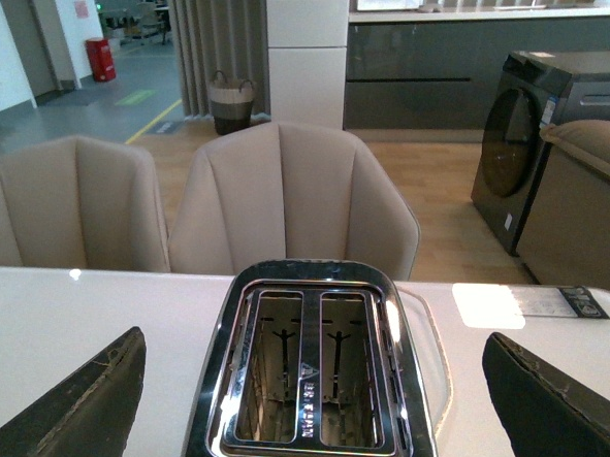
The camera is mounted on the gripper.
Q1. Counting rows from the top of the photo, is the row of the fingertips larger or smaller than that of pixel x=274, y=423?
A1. The row number is smaller for the fingertips.

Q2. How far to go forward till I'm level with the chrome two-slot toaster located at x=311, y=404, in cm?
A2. Around 10.4 cm forward.

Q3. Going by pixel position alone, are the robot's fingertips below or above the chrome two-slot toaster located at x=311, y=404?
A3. In the image, the robot's fingertips are above the chrome two-slot toaster located at x=311, y=404.

